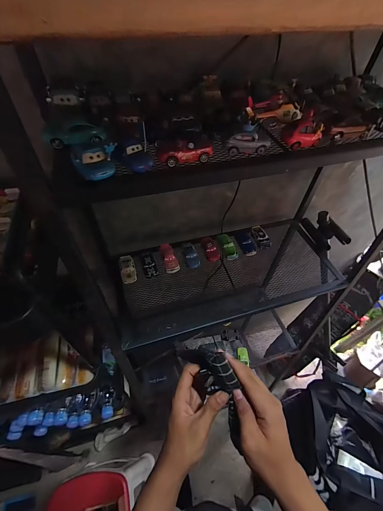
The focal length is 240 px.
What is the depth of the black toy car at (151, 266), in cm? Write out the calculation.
Opposite edges: (145, 254), (153, 277)
Real size ≈ 5.9 cm
Size in pixels = √((153 − 145)² + (277 − 254)²) = 24 px
Depth = focal length × real size ÷ size in pixels = 240 × 5.9 ÷ 24 = 59.0 cm
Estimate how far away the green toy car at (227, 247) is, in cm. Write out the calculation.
Opposite edges: (222, 234), (233, 260)
Real size ≈ 7.5 cm
Size in pixels = √((233 − 222)² + (260 − 234)²) = 28 px
Depth = focal length × real size ÷ size in pixels = 240 × 7.5 ÷ 28 = 64.3 cm
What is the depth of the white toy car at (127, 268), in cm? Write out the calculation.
Opposite edges: (125, 255), (130, 284)
Real size ≈ 7.0 cm
Size in pixels = √((130 − 125)² + (284 − 255)²) = 29 px
Depth = focal length × real size ÷ size in pixels = 240 × 7.0 ÷ 29 = 57.9 cm
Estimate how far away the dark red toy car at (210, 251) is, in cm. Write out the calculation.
Opposite edges: (206, 237), (214, 262)
Real size ≈ 6.9 cm
Size in pixels = √((214 − 206)² + (262 − 237)²) = 26 px
Depth = focal length × real size ÷ size in pixels = 240 × 6.9 ÷ 26 = 63.7 cm
